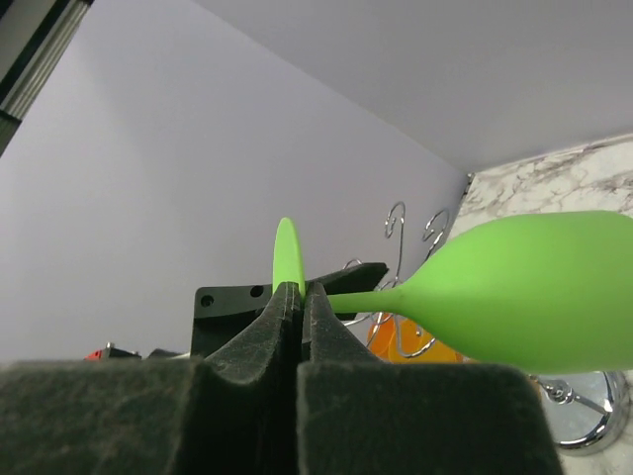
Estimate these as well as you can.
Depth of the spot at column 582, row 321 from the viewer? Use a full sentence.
Looking through the camera, the spot at column 582, row 321 is about 15.3 cm away.

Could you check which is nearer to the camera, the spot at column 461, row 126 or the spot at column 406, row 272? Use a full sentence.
The spot at column 461, row 126 and the spot at column 406, row 272 differ in depth, and the closer of them is the spot at column 461, row 126.

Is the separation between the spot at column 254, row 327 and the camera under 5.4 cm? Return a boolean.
false

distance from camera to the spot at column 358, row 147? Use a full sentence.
Measured from the camera, the spot at column 358, row 147 is 94.4 cm away.

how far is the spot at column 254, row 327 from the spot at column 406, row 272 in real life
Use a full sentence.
As the crow flies, the spot at column 406, row 272 to the spot at column 254, row 327 is 92.0 cm.

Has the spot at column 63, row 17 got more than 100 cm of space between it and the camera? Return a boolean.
true

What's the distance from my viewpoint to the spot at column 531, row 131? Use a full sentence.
Measured from the camera, the spot at column 531, row 131 is 75.3 cm away.

